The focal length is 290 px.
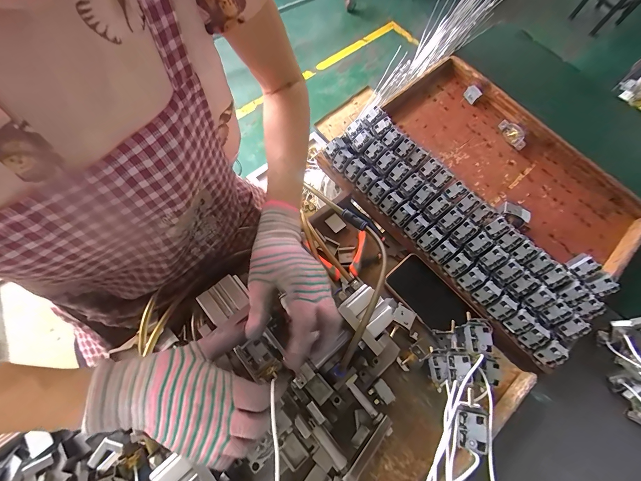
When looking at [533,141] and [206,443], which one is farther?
[533,141]

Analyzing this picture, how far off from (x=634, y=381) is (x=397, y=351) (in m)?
0.362

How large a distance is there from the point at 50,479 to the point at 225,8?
0.531 meters

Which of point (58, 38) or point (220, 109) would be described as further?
point (220, 109)

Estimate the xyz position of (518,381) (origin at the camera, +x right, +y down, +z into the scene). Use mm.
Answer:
(278, 199, 410)

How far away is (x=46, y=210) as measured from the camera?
0.206 m

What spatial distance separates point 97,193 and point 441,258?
1.412ft

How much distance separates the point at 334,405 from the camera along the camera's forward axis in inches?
15.06

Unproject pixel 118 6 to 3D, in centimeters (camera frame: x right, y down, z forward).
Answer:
(-11.7, -13.6, 17.0)

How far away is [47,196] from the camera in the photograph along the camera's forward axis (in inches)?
7.88

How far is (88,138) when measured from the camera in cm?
19.5

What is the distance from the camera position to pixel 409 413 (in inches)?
15.85

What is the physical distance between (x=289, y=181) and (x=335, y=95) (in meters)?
1.616

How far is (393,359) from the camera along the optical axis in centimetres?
42.1

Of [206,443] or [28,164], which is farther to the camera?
[206,443]

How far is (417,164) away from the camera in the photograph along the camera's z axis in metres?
0.505

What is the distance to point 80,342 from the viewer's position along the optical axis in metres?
0.449

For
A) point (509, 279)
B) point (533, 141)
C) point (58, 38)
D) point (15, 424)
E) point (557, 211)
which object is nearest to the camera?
point (58, 38)

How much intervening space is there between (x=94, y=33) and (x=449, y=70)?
68.4cm

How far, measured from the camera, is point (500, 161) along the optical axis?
598mm

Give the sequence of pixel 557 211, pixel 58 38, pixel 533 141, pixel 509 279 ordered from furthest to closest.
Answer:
pixel 533 141
pixel 557 211
pixel 509 279
pixel 58 38

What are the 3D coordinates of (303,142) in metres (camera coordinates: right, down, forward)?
(-0.023, -0.130, 0.390)

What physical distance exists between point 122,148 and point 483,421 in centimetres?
36.9
